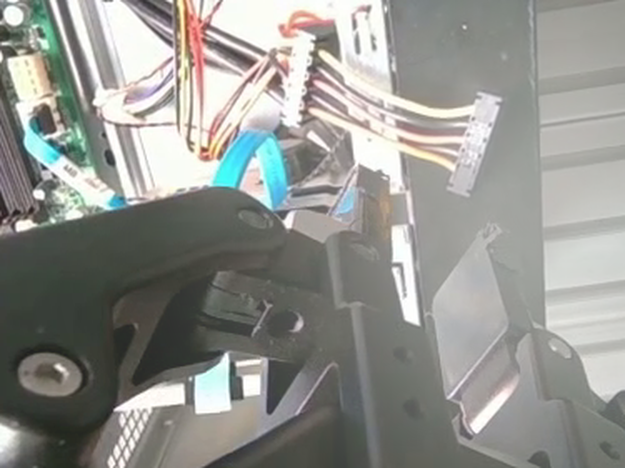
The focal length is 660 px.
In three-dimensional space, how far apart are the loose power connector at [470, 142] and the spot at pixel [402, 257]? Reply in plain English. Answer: Close to 0.044 meters.
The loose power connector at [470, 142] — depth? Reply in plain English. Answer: Approximately 0.159 meters.
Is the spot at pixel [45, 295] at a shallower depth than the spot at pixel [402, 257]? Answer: yes
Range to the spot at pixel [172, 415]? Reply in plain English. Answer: 0.321 meters, roughly.
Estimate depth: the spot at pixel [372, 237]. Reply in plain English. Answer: 0.133 meters or so.
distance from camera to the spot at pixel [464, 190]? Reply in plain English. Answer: The spot at pixel [464, 190] sits about 0.161 meters away.
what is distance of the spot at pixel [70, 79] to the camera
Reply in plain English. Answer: Maybe 0.343 meters.
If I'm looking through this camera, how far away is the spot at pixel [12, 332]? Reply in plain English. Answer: 0.073 meters.
